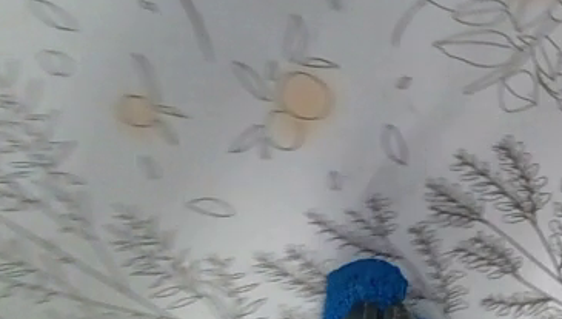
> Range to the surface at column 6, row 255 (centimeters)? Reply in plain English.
Roughly 19.7 cm.
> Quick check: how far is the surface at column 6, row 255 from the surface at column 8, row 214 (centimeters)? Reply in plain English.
About 1.3 cm apart.
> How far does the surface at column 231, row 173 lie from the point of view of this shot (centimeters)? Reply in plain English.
Maybe 17.2 cm.
